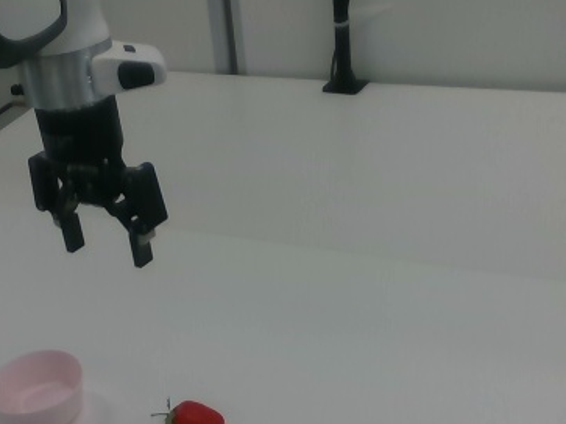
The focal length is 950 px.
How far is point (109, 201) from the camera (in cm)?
88.3
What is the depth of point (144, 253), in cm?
90.4
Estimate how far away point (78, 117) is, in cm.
84.1
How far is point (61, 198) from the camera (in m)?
0.92
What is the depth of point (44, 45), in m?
0.80
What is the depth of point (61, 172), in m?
0.91
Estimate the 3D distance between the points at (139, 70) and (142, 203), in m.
0.12
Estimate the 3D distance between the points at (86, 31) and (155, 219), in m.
0.18
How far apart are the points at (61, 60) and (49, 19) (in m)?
0.06
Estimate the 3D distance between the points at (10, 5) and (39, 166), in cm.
22.3
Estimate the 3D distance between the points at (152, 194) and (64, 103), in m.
0.11
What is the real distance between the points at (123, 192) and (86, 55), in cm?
14.5
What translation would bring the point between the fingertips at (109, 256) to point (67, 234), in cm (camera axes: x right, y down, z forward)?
-4.3, -2.2, 0.9
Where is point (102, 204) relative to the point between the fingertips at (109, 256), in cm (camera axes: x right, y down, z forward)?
-0.2, -4.7, -5.7
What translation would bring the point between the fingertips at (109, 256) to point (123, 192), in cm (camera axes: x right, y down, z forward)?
1.7, -6.0, -3.9
